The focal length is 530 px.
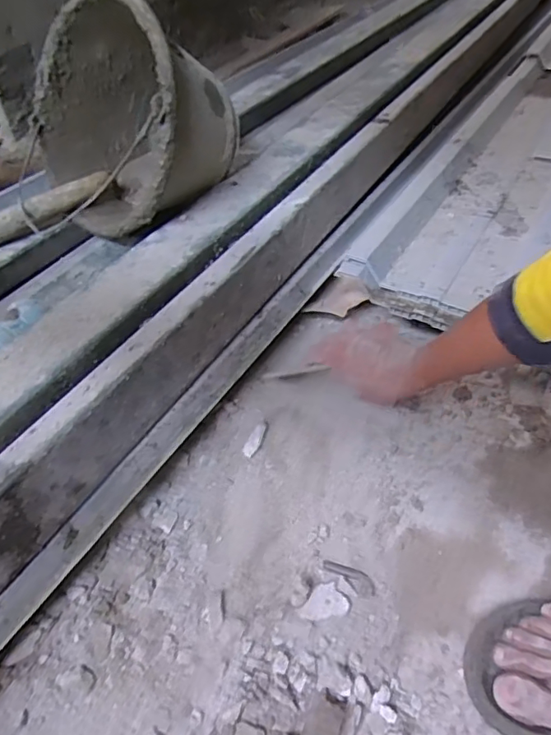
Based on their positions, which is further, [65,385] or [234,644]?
[65,385]

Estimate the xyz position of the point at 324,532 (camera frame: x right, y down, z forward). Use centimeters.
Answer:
(5.0, 16.8, 54.1)

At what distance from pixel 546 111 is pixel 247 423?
0.985 meters

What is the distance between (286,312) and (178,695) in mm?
455

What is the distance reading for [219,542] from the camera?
1.776 ft

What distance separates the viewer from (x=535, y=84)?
1.176m

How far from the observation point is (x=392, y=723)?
423 mm

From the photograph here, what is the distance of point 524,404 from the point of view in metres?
0.641

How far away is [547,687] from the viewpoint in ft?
1.365

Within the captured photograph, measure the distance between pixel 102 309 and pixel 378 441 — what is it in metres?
0.339

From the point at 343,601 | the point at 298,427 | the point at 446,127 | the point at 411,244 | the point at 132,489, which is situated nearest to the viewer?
the point at 343,601

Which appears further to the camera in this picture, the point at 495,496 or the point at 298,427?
the point at 298,427

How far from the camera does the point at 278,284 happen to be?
693 millimetres

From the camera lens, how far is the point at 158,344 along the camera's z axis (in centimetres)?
53.2

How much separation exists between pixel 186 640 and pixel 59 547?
0.457ft

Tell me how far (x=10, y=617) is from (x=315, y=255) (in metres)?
0.565

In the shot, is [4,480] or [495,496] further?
[495,496]

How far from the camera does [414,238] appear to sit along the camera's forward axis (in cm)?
76.8

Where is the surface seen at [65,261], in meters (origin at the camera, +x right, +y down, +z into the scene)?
(-0.281, -0.142, 0.709)

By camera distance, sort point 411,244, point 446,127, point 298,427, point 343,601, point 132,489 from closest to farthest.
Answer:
point 343,601
point 132,489
point 298,427
point 411,244
point 446,127

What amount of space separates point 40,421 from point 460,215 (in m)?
0.664

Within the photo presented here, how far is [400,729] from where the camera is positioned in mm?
421

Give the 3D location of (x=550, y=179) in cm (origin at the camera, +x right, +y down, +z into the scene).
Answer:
(44.9, -30.7, 86.5)
